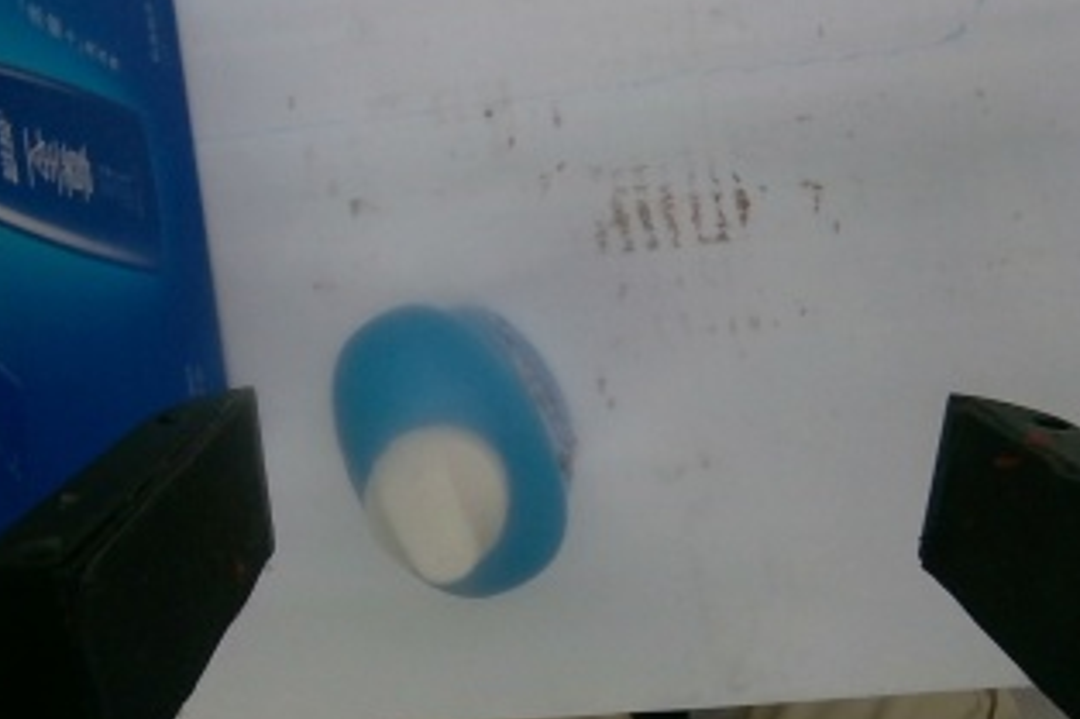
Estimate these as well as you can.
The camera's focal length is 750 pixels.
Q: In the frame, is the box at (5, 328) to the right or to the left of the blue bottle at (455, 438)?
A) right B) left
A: B
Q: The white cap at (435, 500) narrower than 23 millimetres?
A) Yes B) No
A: B
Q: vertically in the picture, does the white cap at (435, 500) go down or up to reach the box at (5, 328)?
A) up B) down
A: A
